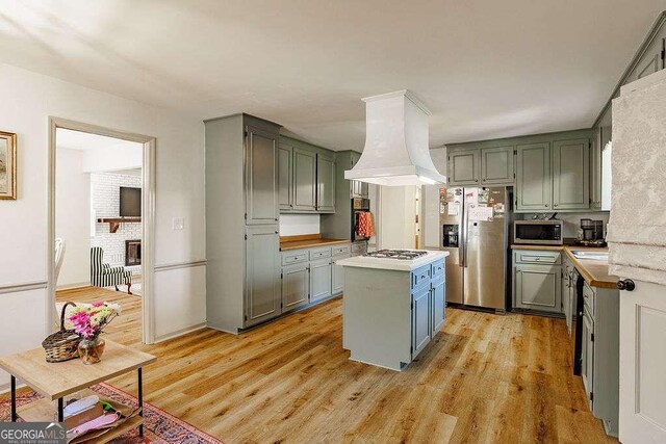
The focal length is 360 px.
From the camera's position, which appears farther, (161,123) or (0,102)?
(161,123)

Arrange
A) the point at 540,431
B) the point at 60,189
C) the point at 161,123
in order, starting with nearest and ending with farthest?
the point at 540,431 → the point at 161,123 → the point at 60,189

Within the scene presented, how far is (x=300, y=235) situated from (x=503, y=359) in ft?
11.2

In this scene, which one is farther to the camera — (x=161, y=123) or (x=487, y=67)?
(x=161, y=123)

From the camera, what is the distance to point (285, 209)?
4.88 meters

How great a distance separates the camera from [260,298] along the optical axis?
4.13m

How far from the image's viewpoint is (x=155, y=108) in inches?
143

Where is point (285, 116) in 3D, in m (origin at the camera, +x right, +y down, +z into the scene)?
(-0.53, -1.17, 3.97)

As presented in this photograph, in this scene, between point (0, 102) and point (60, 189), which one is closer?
point (0, 102)

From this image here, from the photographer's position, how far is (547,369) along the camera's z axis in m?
2.99

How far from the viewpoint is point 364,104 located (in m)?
3.50

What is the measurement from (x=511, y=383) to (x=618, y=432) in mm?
782

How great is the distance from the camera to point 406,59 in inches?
99.4

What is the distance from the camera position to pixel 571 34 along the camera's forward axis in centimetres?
219

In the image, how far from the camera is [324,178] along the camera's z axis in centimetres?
570

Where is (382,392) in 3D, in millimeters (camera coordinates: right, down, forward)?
(364, 1256, 2627)

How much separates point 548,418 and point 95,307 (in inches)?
112

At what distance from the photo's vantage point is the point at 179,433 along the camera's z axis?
211cm

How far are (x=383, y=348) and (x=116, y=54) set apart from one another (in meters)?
3.00

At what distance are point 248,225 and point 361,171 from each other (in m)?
1.49

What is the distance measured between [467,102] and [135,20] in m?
2.79

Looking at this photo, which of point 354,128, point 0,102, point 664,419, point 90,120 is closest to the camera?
point 664,419

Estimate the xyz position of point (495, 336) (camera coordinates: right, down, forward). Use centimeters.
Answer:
(174, 122, 381)
